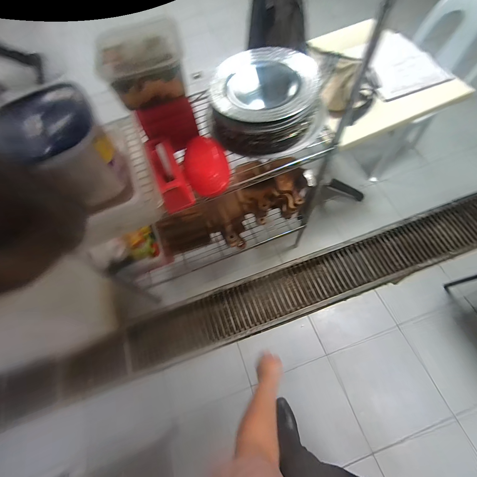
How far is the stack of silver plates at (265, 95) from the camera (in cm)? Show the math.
Endpoints: (206, 113), (325, 112)
Actual span ≈ 37.0 cm
Span in pixels = sqrt((325 - 206)^2 + (113 - 112)^2) = 119 px
Focal length ≈ 240 px
Depth = focal length * actual span / span in pixels = 240 * 37.0 / 119 = 74.6 cm
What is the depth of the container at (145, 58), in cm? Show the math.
Endpoints: (97, 75), (183, 52)
Actual span ≈ 23.8 cm
Span in pixels = sqrt((183 - 97)^2 + (75 - 52)^2) = 89 px
Depth = focal length * actual span / span in pixels = 240 * 23.8 / 89 = 64.2 cm
